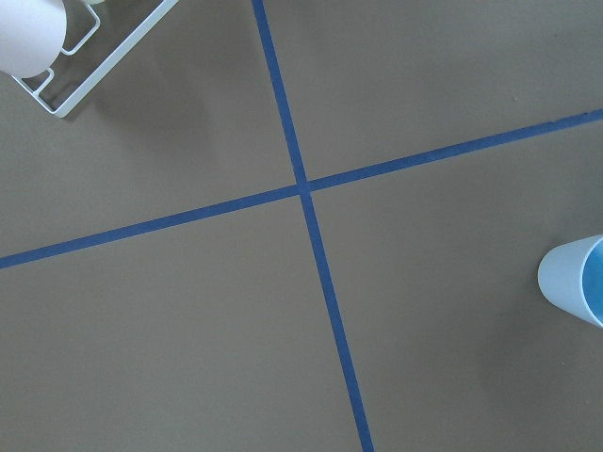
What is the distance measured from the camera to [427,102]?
15.74 inches

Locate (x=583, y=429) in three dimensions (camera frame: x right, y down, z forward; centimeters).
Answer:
(24.9, 17.8, 38.4)

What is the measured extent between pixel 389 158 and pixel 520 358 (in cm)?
21.3

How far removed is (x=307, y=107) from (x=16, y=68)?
22.9cm

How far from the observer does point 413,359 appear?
1.283ft

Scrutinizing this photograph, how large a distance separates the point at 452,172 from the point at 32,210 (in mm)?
388

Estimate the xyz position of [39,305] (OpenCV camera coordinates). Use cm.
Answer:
(-24.2, 7.1, 40.3)

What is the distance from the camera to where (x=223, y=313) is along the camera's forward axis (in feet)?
1.30

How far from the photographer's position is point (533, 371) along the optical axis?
388 millimetres

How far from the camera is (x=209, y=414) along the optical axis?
15.51 inches

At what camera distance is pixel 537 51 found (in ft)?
1.31

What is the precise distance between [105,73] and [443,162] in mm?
323

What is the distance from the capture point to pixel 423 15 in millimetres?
403

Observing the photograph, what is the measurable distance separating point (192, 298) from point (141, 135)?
0.16 metres

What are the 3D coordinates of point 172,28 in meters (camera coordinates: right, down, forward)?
(-0.121, -0.187, 0.410)

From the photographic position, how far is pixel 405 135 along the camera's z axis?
39.9 centimetres

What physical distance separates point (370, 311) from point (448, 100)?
0.20m

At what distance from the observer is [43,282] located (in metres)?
0.40
